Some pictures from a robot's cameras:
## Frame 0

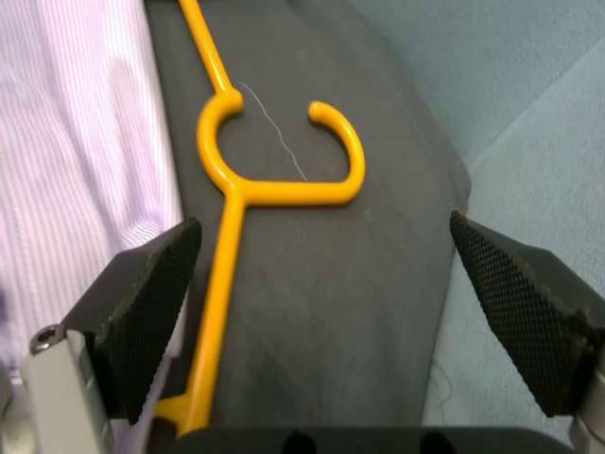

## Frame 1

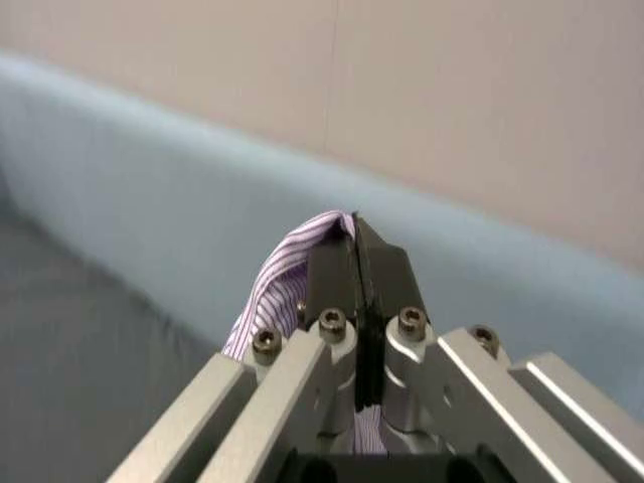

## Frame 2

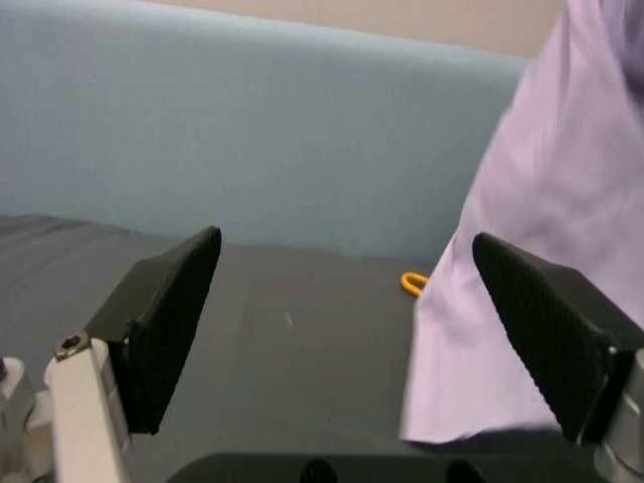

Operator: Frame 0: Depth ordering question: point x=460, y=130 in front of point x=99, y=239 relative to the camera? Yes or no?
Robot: no
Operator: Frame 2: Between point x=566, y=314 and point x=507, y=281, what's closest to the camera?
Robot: point x=566, y=314
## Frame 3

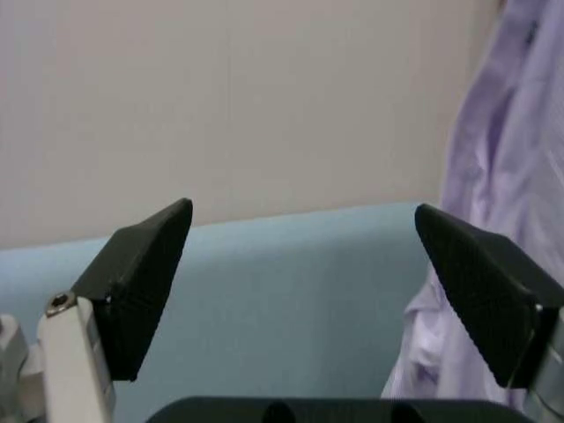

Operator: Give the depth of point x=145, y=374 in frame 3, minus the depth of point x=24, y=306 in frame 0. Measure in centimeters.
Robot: 40.5 cm
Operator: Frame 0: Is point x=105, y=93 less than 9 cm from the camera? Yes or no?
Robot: no
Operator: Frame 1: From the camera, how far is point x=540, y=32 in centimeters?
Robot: 45.5 cm
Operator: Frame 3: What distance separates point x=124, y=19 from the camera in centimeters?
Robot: 49.0 cm
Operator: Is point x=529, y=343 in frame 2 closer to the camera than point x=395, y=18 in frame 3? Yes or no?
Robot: yes
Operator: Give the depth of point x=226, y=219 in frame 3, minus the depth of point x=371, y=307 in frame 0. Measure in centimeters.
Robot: 41.0 cm
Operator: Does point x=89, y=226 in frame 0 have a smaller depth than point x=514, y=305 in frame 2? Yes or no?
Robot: no
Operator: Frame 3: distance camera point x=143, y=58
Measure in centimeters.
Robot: 51.2 cm
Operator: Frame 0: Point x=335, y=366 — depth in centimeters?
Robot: 17.7 cm
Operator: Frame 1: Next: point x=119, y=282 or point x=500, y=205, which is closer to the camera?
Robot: point x=500, y=205
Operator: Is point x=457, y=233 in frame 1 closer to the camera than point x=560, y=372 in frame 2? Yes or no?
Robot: no
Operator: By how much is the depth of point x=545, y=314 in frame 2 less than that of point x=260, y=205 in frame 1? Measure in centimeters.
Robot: 59.0 cm
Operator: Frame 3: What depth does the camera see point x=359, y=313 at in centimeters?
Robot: 67.9 cm
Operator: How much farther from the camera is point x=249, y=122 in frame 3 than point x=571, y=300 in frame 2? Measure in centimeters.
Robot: 51.7 cm
